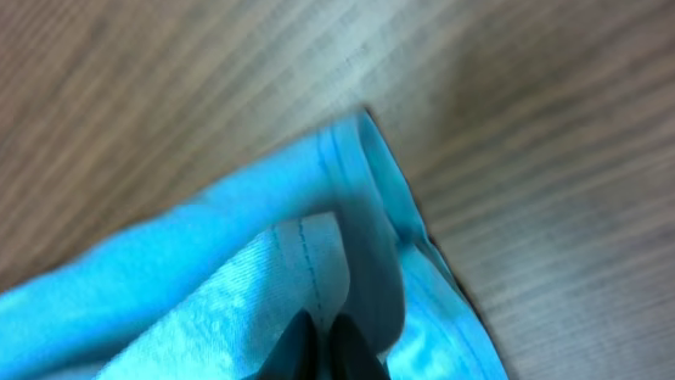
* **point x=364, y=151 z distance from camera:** 151mm
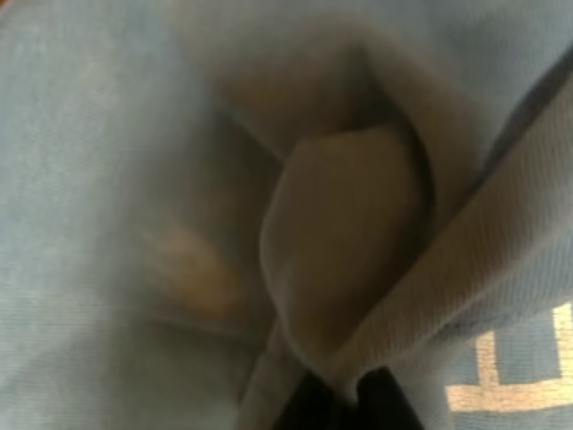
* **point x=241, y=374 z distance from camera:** 116mm
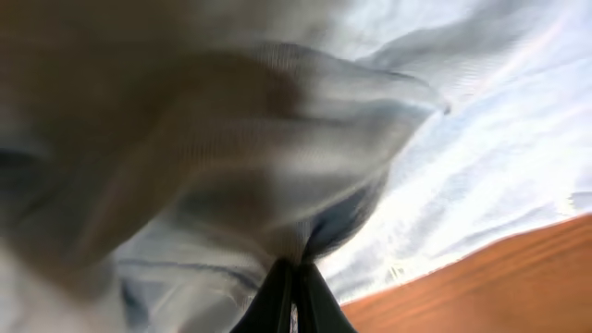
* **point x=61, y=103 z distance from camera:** 89mm
